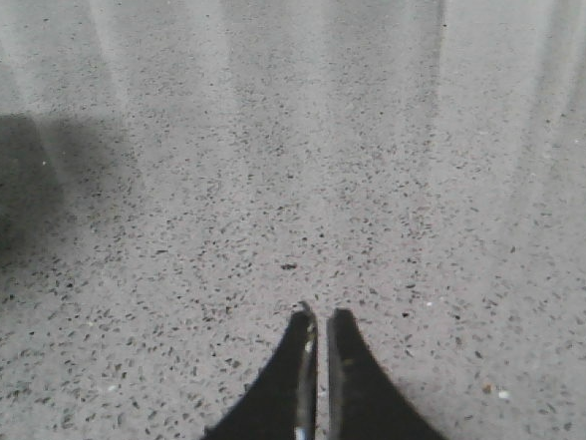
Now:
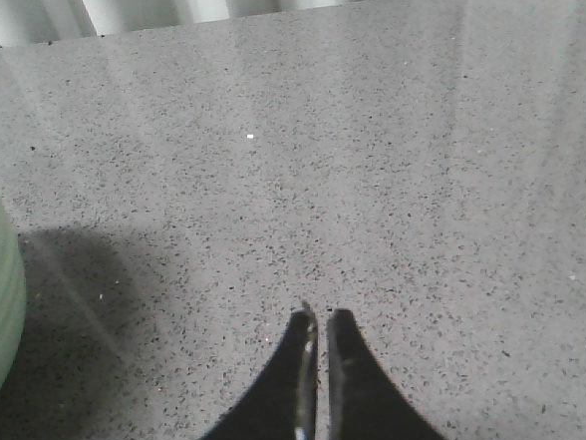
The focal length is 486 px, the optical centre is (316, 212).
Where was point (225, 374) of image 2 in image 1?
[166, 224]
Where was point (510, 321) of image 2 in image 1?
[477, 192]
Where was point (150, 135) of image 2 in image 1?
[121, 56]
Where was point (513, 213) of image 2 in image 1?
[485, 118]
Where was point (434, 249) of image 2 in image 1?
[402, 141]
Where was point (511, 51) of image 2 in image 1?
[489, 16]
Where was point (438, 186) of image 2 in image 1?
[410, 99]
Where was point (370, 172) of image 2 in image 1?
[342, 88]
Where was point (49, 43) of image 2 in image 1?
out of view
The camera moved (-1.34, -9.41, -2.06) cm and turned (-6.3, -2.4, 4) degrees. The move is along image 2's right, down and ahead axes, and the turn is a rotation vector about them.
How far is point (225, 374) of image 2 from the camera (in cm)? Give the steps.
Match in image 1: (166, 224)
Lens distortion: small
Corrected for the turn = (166, 224) rotated by (6.3, 2.4, -4) degrees = (187, 180)
Disparity in y = 180 - 374 = -194 px
Pixels from centre = 180 - 212 = -32 px
Depth = (focal length · move down - pixels from centre · move ahead) / disparity = (486 · (-9.41) - (-32) · (-2.06)) / (-194) = (-4573.26 - 65.92) / (-194) = -4639.18 / (-194) = 23.9 cm
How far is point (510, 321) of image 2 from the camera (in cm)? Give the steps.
Match in image 1: (477, 192)
Lens distortion: small
Corrected for the turn = (477, 192) rotated by (6.3, 2.4, -4) degrees = (498, 125)
Disparity in y = 125 - 321 = -196 px
Pixels from centre = 125 - 212 = -87 px
Depth = (focal length · move down - pixels from centre · move ahead) / disparity = (486 · (-9.41) - (-87) · (-2.06)) / (-196) = (-4573.26 - 179.22) / (-196) = -4752.48 / (-196) = 24.2 cm
